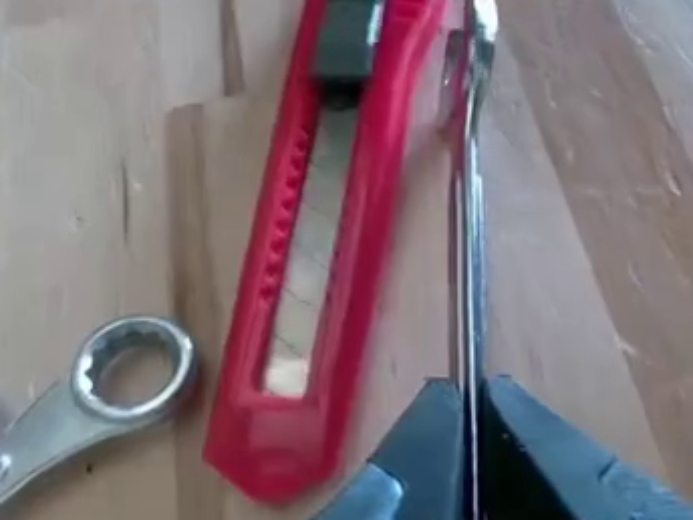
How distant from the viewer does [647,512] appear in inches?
2.31

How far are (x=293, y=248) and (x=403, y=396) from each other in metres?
0.037

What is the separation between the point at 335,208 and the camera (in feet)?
0.448

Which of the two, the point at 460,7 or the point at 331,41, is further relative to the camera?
the point at 460,7

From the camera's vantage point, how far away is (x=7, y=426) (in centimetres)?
13.2

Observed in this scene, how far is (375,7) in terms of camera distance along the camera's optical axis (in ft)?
0.483

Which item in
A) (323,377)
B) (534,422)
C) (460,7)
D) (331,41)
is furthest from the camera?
(460,7)

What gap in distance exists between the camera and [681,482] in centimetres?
10.8

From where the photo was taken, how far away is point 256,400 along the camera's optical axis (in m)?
0.118

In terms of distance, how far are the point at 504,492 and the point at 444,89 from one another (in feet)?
0.350

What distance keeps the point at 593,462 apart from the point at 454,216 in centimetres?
7.8

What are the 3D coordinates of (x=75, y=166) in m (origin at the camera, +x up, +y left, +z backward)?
(0.022, 0.064, -0.165)

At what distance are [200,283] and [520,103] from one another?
0.084 metres

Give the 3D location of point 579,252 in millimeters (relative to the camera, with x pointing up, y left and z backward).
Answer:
(1, -49, -133)

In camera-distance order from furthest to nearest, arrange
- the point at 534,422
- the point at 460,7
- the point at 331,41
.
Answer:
the point at 460,7
the point at 331,41
the point at 534,422

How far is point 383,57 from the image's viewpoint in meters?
0.144

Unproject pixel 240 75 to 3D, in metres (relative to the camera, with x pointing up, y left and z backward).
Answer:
(0.046, 0.026, -0.171)

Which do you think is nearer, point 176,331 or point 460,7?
point 176,331

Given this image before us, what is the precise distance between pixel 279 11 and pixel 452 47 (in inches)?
1.95

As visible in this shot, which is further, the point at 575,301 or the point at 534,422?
the point at 575,301

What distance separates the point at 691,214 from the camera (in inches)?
5.24

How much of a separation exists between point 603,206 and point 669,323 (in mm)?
29

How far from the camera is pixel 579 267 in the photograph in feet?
0.431
